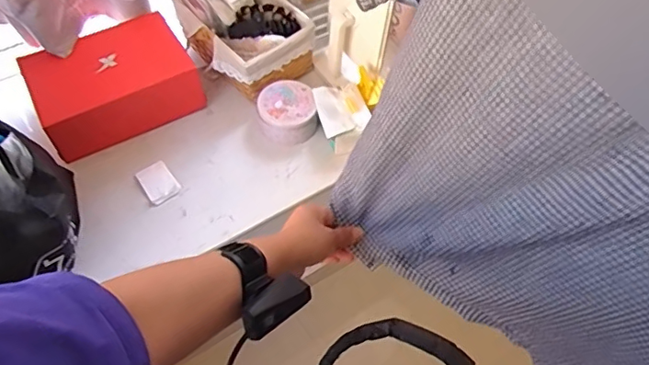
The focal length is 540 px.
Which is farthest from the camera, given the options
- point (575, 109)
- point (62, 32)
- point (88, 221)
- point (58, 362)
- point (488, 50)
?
point (62, 32)

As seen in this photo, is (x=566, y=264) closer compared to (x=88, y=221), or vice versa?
(x=566, y=264)

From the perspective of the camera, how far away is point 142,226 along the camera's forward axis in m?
1.091

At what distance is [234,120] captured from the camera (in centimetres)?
120.1

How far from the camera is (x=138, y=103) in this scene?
3.682 feet

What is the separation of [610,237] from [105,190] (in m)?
0.982

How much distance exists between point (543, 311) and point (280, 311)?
0.257m

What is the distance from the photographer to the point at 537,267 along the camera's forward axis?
49.5cm

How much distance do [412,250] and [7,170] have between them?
26.66 inches

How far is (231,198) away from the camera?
1.141m

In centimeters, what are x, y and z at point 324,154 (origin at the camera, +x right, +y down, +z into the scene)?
(-0.1, -6.1, 119.3)

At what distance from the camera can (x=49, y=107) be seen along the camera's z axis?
106.4 cm

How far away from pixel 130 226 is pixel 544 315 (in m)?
0.829

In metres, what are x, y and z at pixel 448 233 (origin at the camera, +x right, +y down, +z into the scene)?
(0.125, 0.052, 0.543)

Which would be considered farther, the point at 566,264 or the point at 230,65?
the point at 230,65

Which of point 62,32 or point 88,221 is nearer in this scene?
point 88,221

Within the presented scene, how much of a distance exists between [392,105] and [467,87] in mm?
92

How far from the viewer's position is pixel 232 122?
3.935 feet

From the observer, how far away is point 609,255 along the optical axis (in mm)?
438

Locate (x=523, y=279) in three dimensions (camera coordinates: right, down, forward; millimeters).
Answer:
(191, 93, 515)

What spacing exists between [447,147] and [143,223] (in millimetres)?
775

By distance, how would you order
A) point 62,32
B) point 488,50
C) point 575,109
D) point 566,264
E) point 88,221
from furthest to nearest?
point 62,32, point 88,221, point 566,264, point 488,50, point 575,109

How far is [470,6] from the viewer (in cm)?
42.2
